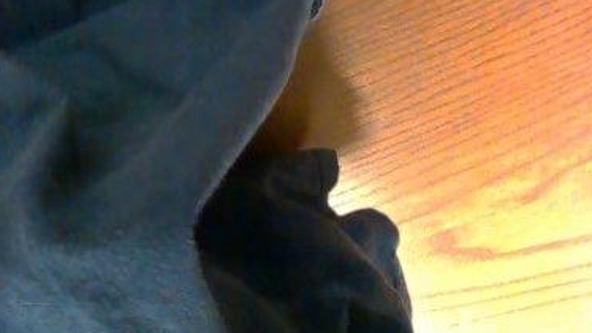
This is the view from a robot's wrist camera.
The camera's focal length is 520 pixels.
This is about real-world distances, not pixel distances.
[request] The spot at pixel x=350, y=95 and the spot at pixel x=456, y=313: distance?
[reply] It comes to 0.174m.
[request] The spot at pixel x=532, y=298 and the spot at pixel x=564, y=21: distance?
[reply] It comes to 0.179m.
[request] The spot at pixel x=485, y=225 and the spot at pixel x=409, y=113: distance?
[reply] It comes to 0.092m.
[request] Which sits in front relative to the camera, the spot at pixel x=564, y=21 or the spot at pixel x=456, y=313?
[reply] The closer one is the spot at pixel x=564, y=21.
